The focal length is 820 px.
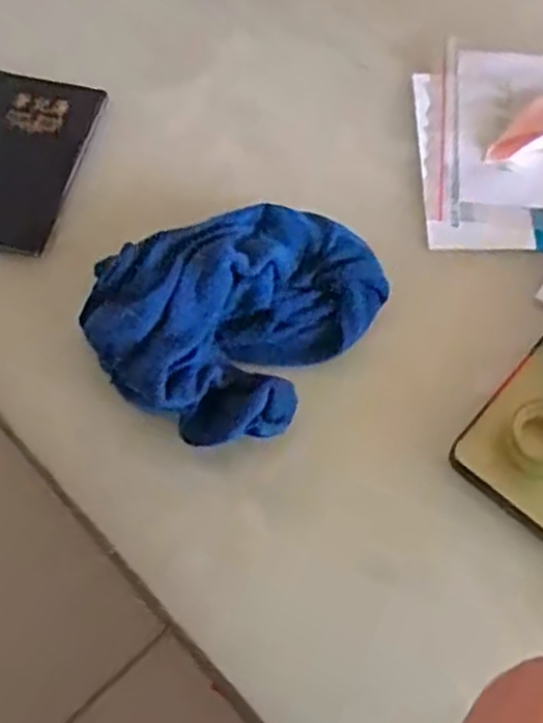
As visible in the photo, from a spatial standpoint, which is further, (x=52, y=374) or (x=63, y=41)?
(x=63, y=41)

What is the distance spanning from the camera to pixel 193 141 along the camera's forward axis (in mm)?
512

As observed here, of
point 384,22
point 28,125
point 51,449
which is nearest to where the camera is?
point 51,449

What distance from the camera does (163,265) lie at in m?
0.432

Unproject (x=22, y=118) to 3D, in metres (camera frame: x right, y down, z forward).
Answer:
(-0.157, -0.153, 0.511)

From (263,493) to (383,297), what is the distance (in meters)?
0.129

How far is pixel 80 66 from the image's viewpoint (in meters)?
0.531

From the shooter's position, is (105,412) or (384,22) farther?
(384,22)

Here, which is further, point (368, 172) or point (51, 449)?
point (368, 172)

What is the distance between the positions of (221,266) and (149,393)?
0.259ft

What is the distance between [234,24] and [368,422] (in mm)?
295

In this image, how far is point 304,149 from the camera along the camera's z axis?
20.35 inches

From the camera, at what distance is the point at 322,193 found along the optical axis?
19.85 inches

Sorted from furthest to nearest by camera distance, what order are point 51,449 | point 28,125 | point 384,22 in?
1. point 384,22
2. point 28,125
3. point 51,449

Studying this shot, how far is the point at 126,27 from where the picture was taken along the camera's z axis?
0.553 meters

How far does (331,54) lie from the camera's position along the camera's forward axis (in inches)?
21.63

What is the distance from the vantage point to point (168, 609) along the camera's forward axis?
0.394 m

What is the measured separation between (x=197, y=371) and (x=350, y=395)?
0.300 feet

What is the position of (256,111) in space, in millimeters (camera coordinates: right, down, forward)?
(-10, -163, 526)

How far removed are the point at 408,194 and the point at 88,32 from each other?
0.246 meters

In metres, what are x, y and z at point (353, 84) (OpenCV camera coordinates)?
(0.055, -0.186, 0.540)

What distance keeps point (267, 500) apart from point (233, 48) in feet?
1.016

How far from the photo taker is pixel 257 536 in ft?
1.383
